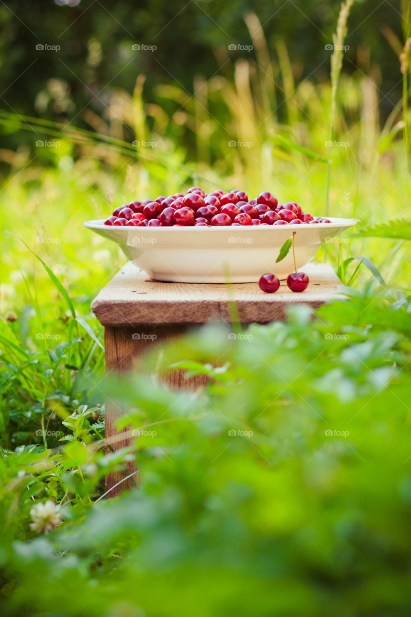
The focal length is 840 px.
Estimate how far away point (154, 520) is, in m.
0.46
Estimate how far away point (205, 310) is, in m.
0.68
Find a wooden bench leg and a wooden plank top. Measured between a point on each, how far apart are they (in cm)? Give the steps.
Wooden bench leg: pixel (129, 361), depth ≈ 70.5 cm
Wooden plank top: pixel (204, 300), depth ≈ 67.7 cm
Offset across the image ≈ 8.1 cm
Depth offset = 70.5 - 67.7 = 2.8 cm
Distance = sqrt(offset across the image^2 + depth offset^2) = sqrt(8.1^2 + 2.8^2) = 8.6 cm
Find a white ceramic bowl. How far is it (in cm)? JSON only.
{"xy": [217, 249], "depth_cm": 72.8}
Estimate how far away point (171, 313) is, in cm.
68.0
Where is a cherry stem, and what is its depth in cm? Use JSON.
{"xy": [294, 251], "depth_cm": 75.0}
